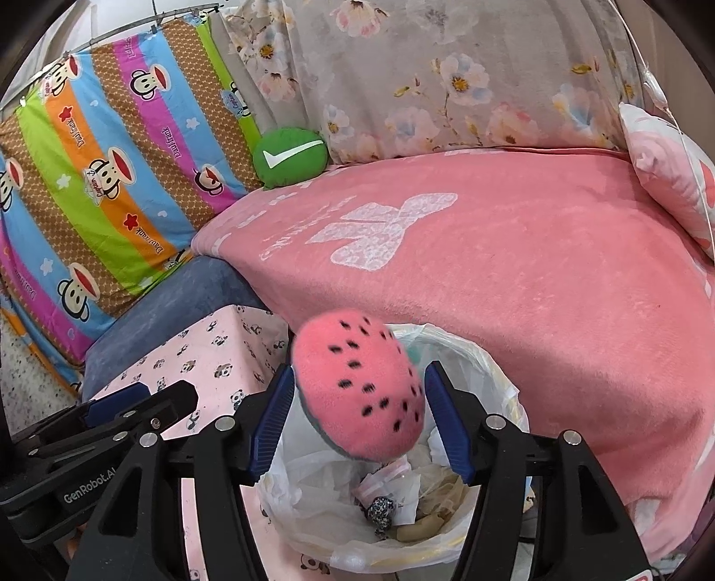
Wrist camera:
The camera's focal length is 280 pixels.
1. camera distance: the pink watermelon plush at pixel (362, 393) less than the point at (448, 509)? (yes/no)
Yes.
2. which of the point at (510, 183) and the point at (489, 152) does the camera see from farther away
point at (489, 152)
3. Could you estimate how far the point at (373, 230) is from the camera (m)?
0.479
4. The point at (519, 313) closer than 0.48 m to the lens? (yes/no)
Yes.
5. Please estimate how far the point at (519, 313) lies from the pink watermelon plush at pixel (362, 393). Give it in m.
0.214
